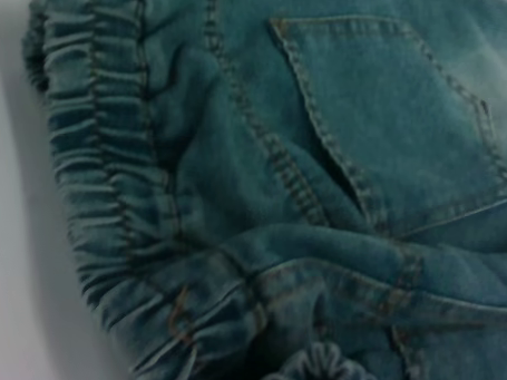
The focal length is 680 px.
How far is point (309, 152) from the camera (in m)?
0.294
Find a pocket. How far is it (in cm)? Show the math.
Pixel: (406, 133)
Edge pixels: (360, 17), (443, 223)
Size in pixels = sqrt((443 - 360)^2 + (223 - 17)^2) = 222 px
Physical size ≈ 11.5 cm
Distance = focal length * physical size / size in pixels = 680 * 11.5 / 222 = 35.2 cm
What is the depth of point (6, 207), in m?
0.220
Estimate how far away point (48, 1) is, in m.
0.229
